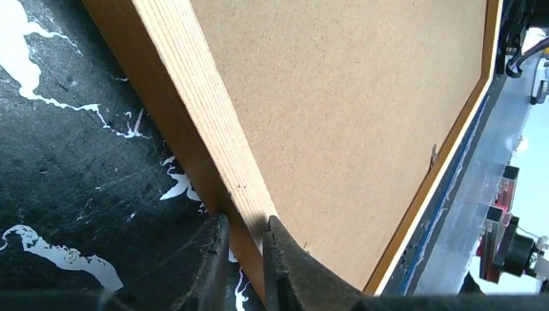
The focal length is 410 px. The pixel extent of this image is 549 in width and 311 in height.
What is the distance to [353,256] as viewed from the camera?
0.872 ft

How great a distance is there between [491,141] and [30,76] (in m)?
0.69

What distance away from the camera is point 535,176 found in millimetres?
2234

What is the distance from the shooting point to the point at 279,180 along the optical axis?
6.91 inches

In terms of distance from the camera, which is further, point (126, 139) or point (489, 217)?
point (489, 217)

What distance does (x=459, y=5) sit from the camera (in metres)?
0.32

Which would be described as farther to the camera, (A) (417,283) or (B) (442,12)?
(A) (417,283)

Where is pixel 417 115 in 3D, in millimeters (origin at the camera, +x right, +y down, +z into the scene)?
(101, -28, 300)

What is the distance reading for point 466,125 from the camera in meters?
0.39

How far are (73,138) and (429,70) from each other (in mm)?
258

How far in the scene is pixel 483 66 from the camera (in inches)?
16.84

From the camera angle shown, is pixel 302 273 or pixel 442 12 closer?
pixel 302 273

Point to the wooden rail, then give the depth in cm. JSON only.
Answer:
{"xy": [169, 65], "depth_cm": 9.9}

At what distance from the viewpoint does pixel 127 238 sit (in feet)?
0.41

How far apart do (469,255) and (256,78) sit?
832 millimetres

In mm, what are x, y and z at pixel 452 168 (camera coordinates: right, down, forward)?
(199, 15, 474)

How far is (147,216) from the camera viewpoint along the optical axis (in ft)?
0.42

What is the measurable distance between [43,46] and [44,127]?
1.9 centimetres
